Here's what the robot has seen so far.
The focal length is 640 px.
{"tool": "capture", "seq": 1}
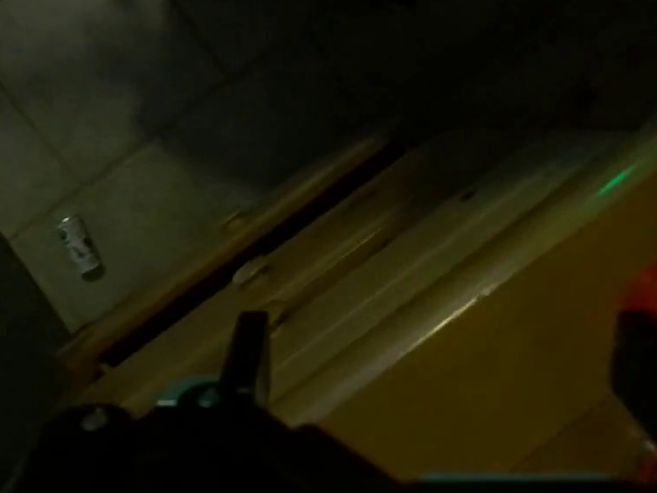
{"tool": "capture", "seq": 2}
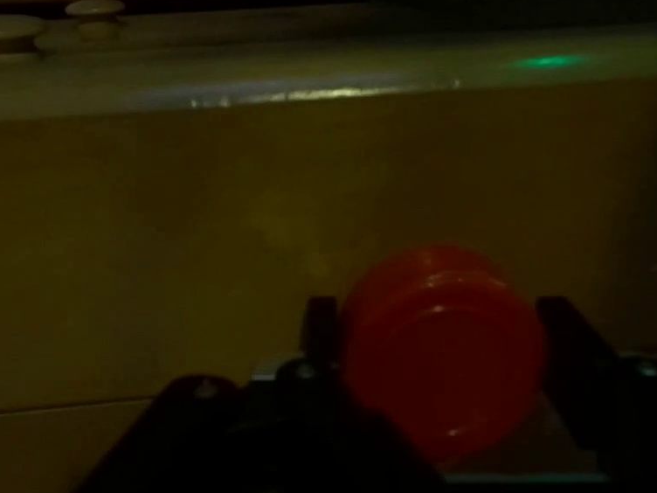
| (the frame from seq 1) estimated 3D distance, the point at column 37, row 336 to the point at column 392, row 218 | 83.7 centimetres |
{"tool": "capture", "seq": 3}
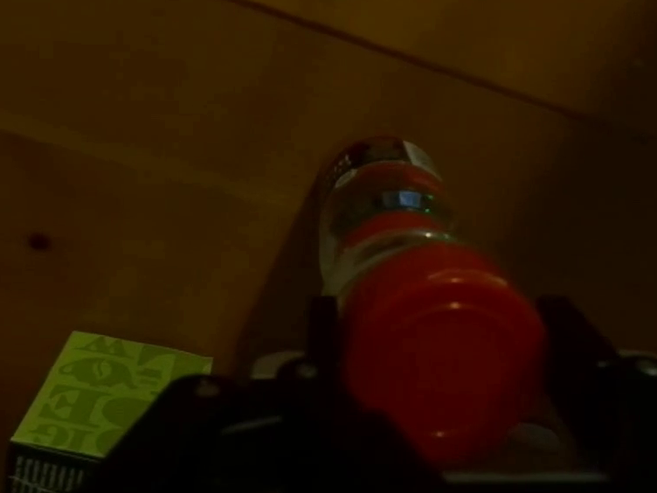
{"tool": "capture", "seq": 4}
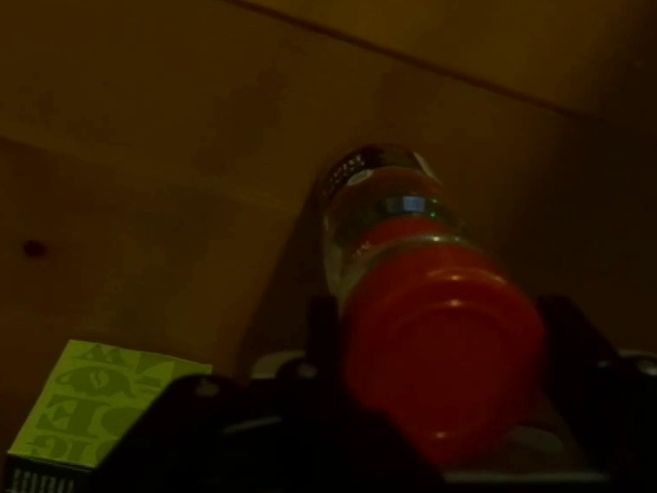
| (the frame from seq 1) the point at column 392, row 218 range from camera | 55.4 centimetres |
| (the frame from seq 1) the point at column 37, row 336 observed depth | 113.6 centimetres |
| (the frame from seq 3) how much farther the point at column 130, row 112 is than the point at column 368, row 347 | 12.0 centimetres |
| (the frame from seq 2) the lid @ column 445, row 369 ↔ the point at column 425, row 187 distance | 4.5 centimetres |
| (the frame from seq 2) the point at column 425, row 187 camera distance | 15.9 centimetres |
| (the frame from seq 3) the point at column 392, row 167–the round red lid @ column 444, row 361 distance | 9.9 centimetres |
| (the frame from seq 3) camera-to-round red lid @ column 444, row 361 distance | 15.1 centimetres |
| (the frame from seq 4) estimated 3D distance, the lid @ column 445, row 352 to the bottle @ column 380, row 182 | 8.7 centimetres |
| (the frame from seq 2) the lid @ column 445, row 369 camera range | 15.4 centimetres |
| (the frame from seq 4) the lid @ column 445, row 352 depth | 15.0 centimetres |
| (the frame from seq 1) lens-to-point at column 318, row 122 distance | 115.7 centimetres |
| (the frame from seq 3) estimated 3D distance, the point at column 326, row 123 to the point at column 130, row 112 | 8.3 centimetres |
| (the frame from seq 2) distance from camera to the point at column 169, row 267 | 16.1 centimetres |
